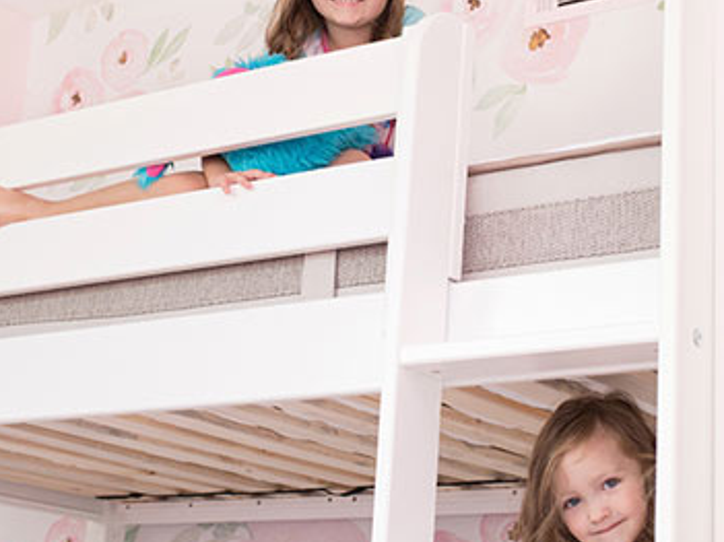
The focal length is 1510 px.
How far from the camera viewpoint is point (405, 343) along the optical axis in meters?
1.46

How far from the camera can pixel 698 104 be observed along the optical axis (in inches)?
52.5

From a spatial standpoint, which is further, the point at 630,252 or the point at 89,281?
the point at 89,281

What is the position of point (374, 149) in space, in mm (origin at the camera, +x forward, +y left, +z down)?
(1934, -16, -156)

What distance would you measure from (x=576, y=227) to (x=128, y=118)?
2.16ft

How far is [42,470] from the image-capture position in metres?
2.54

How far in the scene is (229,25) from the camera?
10.2 ft

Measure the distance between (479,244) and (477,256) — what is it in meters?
0.01

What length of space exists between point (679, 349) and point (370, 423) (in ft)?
2.14

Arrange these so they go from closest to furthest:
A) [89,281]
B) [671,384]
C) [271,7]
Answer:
[671,384]
[89,281]
[271,7]

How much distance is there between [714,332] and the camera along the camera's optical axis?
128 centimetres

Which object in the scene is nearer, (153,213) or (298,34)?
(153,213)

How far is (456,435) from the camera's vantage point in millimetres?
1981

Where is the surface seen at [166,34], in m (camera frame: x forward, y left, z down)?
(3.23, 0.42, -0.51)

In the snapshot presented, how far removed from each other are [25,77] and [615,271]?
233 cm

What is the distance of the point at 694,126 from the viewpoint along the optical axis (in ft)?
4.34

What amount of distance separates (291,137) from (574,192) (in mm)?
384

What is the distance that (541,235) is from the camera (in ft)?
4.92

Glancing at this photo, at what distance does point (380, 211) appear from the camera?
1.55 metres

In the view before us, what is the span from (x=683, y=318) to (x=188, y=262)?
651 millimetres

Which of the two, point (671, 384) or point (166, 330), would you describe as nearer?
point (671, 384)

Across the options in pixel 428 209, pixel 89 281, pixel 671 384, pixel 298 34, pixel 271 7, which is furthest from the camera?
pixel 271 7

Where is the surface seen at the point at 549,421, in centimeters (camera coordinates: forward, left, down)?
(176, -22, 18)
